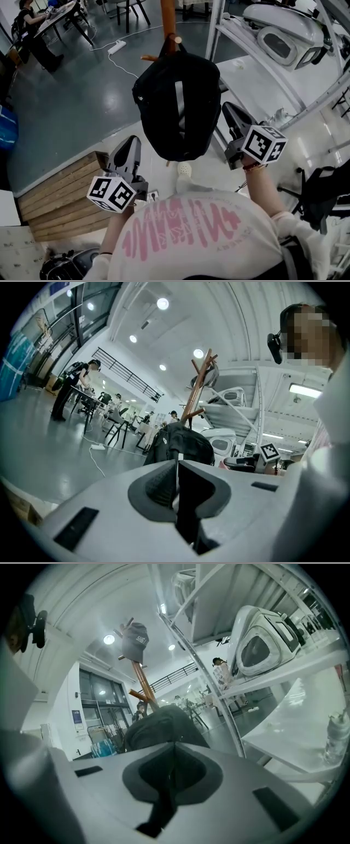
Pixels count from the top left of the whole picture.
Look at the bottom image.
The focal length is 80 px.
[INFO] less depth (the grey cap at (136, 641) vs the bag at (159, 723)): The bag
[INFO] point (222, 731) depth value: 4.6 feet
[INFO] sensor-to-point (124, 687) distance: 16.9 feet
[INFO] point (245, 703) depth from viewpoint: 5.7 feet
